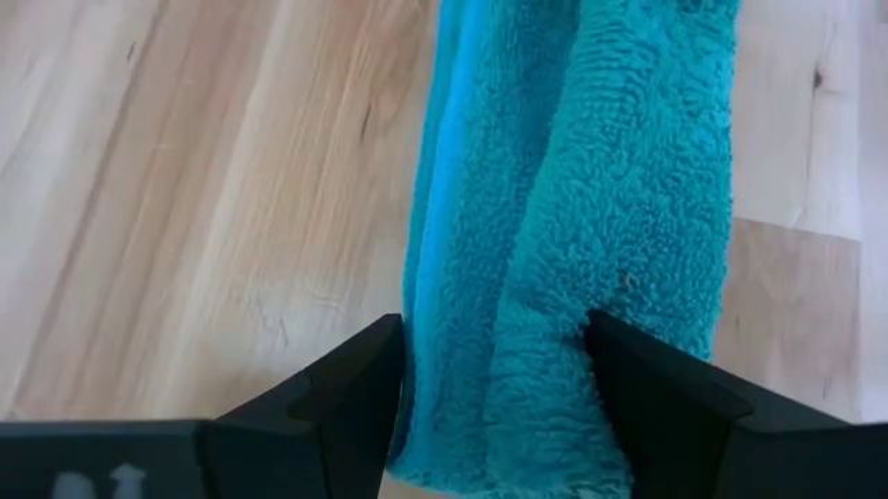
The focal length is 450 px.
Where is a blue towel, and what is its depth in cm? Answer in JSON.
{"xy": [572, 216], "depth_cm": 10.1}
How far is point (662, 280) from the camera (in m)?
0.101
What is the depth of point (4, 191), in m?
0.116
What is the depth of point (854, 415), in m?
0.118
